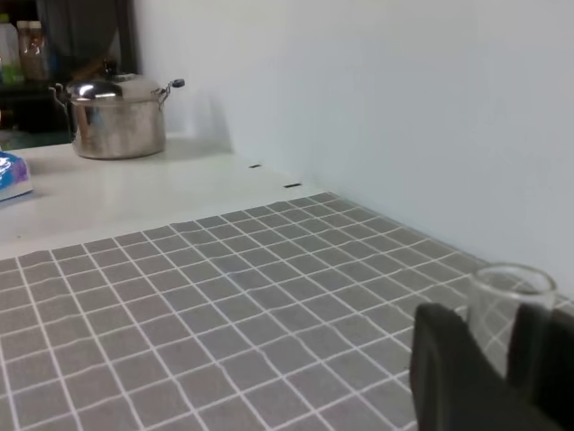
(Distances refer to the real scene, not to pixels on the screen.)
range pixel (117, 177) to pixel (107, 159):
6.2in
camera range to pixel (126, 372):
17.9in
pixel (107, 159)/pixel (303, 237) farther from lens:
pixel (107, 159)
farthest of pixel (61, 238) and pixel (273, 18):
pixel (273, 18)
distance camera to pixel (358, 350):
19.2in
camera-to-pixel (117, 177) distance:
40.0in
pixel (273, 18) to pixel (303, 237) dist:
17.2in
